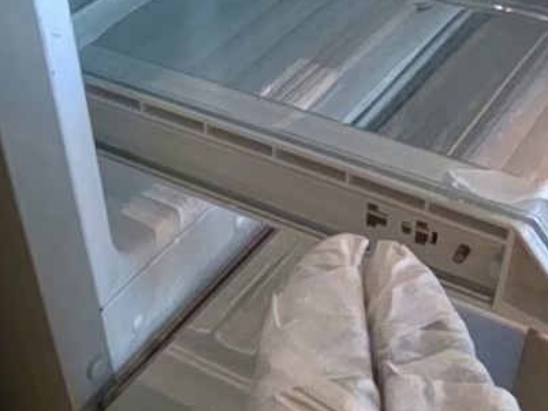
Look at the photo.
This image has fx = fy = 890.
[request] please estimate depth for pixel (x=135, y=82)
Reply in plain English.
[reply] Pixel (x=135, y=82) appears at a camera distance of 35 cm.
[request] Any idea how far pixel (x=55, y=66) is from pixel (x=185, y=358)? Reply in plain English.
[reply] The actual distance between pixel (x=55, y=66) and pixel (x=185, y=358) is close to 15 cm.
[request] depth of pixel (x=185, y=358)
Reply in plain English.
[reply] The depth at pixel (x=185, y=358) is 38 cm.
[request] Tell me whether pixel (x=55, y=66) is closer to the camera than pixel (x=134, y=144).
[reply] Yes
